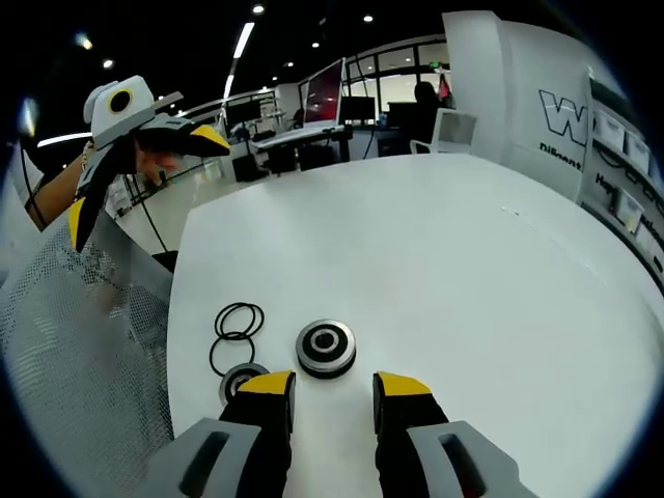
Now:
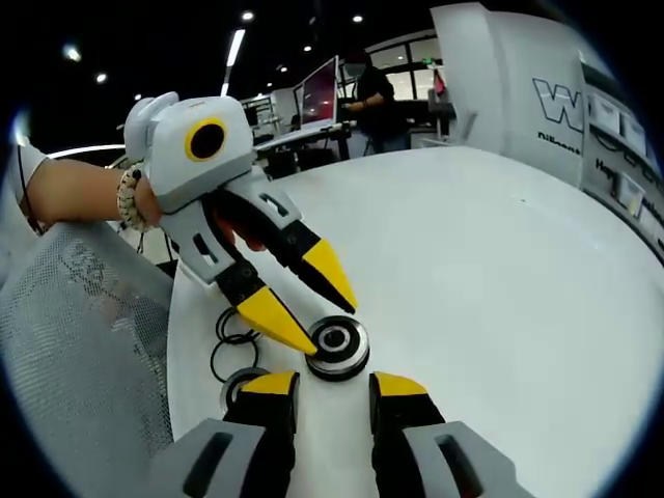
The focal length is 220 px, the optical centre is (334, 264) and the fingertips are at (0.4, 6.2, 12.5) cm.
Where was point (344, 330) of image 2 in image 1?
[334, 333]
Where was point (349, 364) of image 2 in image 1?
[337, 363]
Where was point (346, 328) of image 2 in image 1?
[335, 331]
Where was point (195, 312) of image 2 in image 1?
[194, 308]
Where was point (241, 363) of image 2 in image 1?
[238, 359]
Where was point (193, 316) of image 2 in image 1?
[192, 312]
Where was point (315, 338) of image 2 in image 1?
[307, 339]
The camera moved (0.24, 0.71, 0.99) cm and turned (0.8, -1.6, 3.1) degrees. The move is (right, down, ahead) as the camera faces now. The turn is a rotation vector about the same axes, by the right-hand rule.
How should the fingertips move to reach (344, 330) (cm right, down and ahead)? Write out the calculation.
In image 1: (334, 333)
Lens distortion: small
With the camera's turn undone = (334, 333) rotated by (-0.8, 1.6, -3.1) degrees = (344, 336)
Disparity in y = 336 - 330 = 6 px, too small to triangulate
Estimated depth ~ 13.3 cm
Right of the camera = (x - centre x) * depth / focal length = (344 - 334) * 13.3 / 220 = 0.6 cm
Down from the camera = (y - centre y) * depth / focal length = (330 - 264) * 13.3 / 220 = 4.0 cm
From the fingertips = (right, down, depth) - fingertips = (0.6, 4.0, 13.3) - (0.4, 6.2, 12.5) = (0.2, -2.2, 0.8) cm
Is that point where the fingertips would close? no
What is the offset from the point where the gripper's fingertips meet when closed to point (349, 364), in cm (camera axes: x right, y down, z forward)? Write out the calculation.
In image 1: (337, 363)
Lens distortion: small
With the camera's turn undone = (337, 363) rotated by (-0.8, 1.6, -3.1) degrees = (349, 366)
Disparity in y = 366 - 364 = 2 px, too small to triangulate
Estimated depth ~ 11.8 cm
Right of the camera ~ 0.9 cm
Down from the camera ~ 5.8 cm
From the fingertips = (right, down, depth) - fingertips = (0.9, 5.8, 11.8) - (0.4, 6.2, 12.5) = (0.5, -0.4, -0.7) cm
Is that point where the fingertips would close? yes
